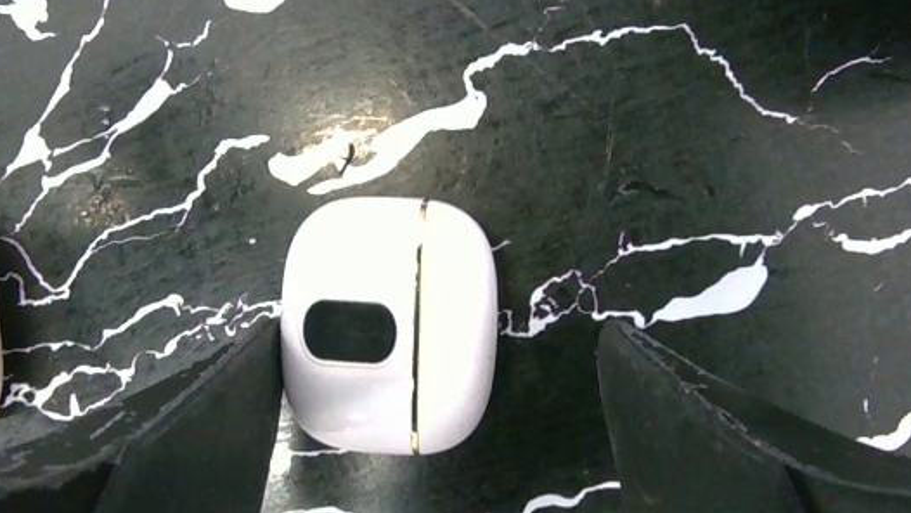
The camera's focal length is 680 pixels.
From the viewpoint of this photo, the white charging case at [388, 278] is 13.4 cm away.
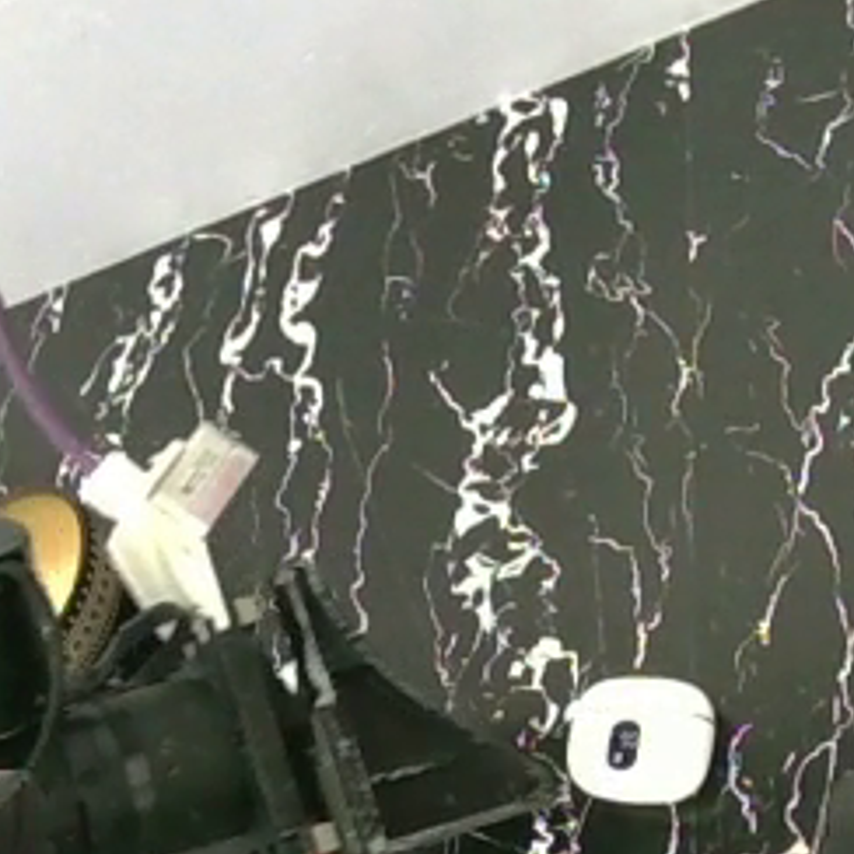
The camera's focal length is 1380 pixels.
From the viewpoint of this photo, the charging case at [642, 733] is 48.7 cm away.
